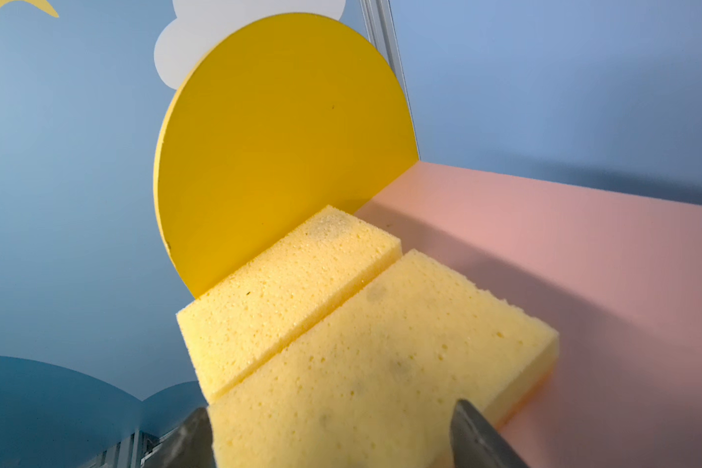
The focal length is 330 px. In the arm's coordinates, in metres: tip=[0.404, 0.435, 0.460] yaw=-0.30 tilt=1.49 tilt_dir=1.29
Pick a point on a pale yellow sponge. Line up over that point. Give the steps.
Pale yellow sponge: pixel (333, 442)
Going straight down, the gripper lands at: (340, 457)
Gap right in the image: about -0.002 m
Gap up in the image: about 0.004 m
Image right, in the arm's axes = (cos(yaw), sin(yaw)) = (cos(-0.30), sin(-0.30)) = (0.955, -0.296)
Image up, in the arm's axes = (-sin(yaw), cos(yaw)) = (0.296, 0.955)
Move = gap right * image right + gap up * image up = -0.002 * (0.955, -0.296) + 0.004 * (0.296, 0.955) = (-0.001, 0.004) m
New position = tip + move = (0.404, 0.435) + (-0.001, 0.004) = (0.403, 0.439) m
Distance to move = sqrt((-0.001)^2 + 0.004^2) = 0.004 m
Lined up before the move (within 0.02 m)? 0.004 < 0.02, so yes
